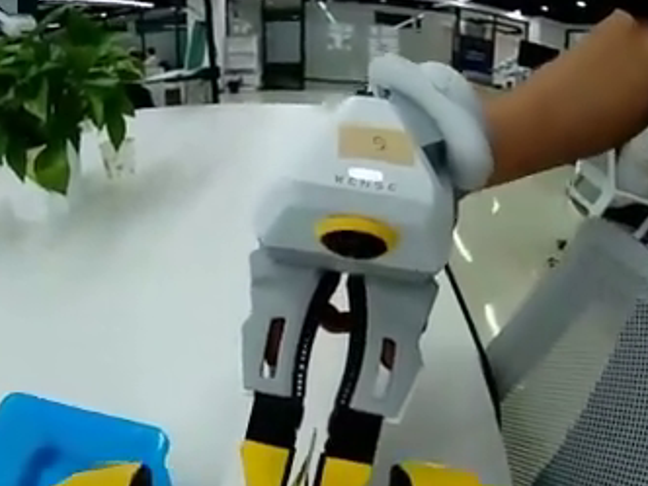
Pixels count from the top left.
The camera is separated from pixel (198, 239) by 20 inches.
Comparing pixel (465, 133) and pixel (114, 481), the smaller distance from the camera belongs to pixel (114, 481).
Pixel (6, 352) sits 12 inches from the camera.
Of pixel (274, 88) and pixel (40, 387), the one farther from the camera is pixel (274, 88).
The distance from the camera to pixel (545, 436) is 10 inches.
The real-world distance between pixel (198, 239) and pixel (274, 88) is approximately 231 inches.
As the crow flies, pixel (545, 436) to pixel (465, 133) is 10 inches.
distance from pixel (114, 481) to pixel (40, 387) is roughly 10 inches
